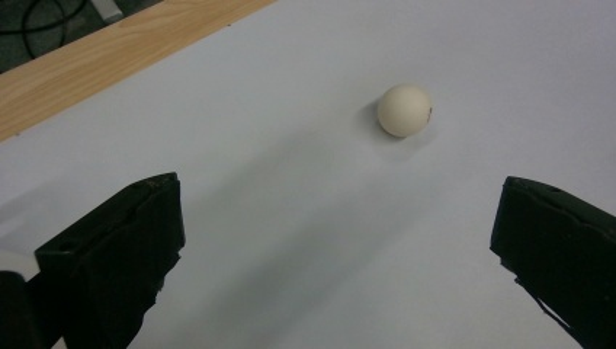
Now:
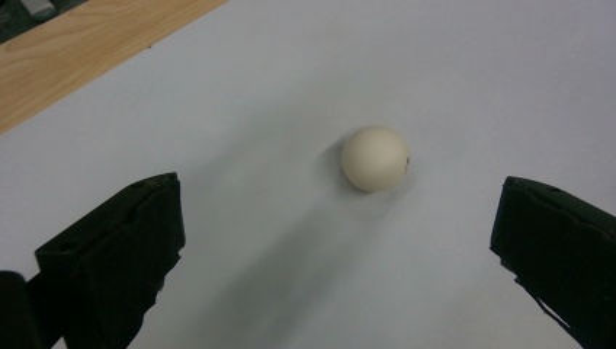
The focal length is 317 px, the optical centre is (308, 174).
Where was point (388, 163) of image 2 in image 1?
[414, 111]
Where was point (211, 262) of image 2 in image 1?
[270, 180]
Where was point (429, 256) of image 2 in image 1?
[443, 192]
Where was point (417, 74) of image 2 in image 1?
[443, 57]
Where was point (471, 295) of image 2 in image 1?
[476, 225]
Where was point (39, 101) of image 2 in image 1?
[142, 63]
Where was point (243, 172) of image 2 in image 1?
[297, 119]
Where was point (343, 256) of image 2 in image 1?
[373, 186]
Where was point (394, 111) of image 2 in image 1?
[421, 83]
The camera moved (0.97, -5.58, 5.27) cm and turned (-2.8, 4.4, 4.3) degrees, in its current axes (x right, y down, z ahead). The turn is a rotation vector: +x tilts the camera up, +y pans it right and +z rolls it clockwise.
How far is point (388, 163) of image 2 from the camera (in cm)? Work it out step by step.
Same point in image 1: (414, 111)
Lens distortion: small
With the camera's turn undone = (414, 111) rotated by (2.8, -4.4, -4.3) degrees = (383, 89)
Parallax in y = 89 - 163 = -74 px
Pixels from centre = 89 - 174 = -85 px
Depth = (focal length * move down - pixels from centre * move ahead) / parallax = (317 * (-5.58) - (-85) * 5.27) / (-74) = (-1768.86 - (-447.95)) / (-74) = -1320.91 / (-74) = 17.9 cm
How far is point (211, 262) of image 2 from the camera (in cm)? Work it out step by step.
Same point in image 1: (270, 180)
Lens distortion: small
With the camera's turn undone = (270, 180) rotated by (2.8, -4.4, -4.3) degrees = (245, 168)
Parallax in y = 168 - 262 = -94 px
Pixels from centre = 168 - 174 = -6 px
Depth = (focal length * move down - pixels from centre * move ahead) / parallax = (317 * (-5.58) - (-6) * 5.27) / (-94) = (-1768.86 - (-31.62)) / (-94) = -1737.24 / (-94) = 18.5 cm
